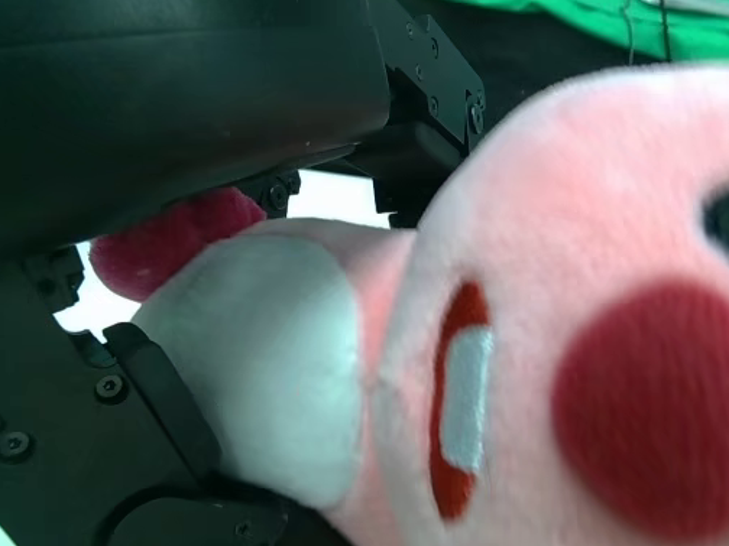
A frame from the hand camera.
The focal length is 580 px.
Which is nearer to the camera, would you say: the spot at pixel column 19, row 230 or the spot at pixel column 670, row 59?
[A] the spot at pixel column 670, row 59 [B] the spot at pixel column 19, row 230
[B] the spot at pixel column 19, row 230
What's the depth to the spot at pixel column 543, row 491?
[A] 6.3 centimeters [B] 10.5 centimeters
[A] 6.3 centimeters
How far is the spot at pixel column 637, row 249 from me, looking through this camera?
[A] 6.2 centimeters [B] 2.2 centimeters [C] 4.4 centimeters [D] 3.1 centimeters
[A] 6.2 centimeters
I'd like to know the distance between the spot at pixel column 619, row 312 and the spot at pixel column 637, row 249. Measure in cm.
0.8 centimeters
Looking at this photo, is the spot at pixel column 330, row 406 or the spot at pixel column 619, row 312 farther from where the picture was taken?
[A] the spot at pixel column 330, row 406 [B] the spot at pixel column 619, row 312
[A] the spot at pixel column 330, row 406
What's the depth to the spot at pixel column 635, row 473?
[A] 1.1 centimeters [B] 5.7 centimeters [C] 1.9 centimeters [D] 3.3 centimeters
[B] 5.7 centimeters
